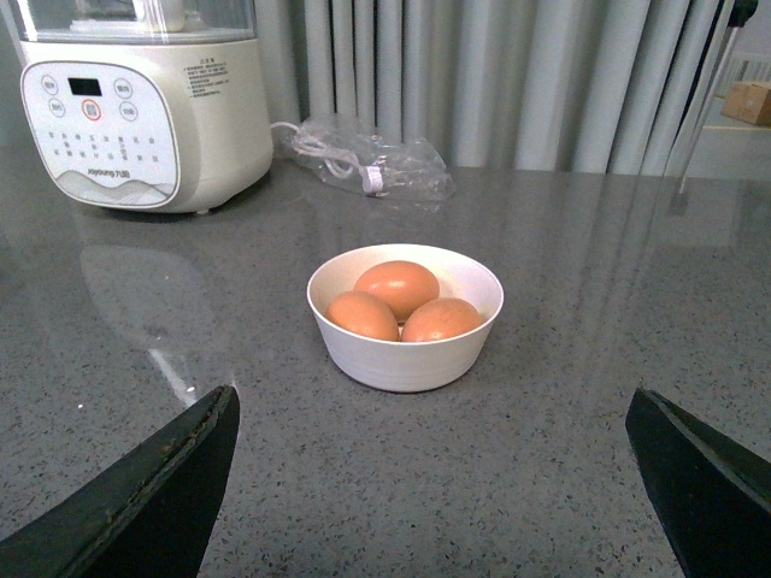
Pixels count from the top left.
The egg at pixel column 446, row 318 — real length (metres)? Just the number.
0.044
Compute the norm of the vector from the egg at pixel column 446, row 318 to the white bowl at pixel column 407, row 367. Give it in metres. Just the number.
0.035
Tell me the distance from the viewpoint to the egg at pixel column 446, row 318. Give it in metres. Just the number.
0.265
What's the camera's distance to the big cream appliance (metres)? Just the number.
0.409
